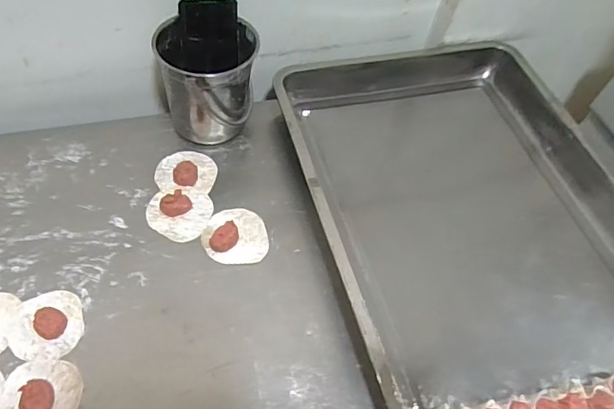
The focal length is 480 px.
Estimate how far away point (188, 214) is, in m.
0.600
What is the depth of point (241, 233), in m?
0.586
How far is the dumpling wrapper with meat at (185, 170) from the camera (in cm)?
65.4
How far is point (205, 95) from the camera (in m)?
0.609
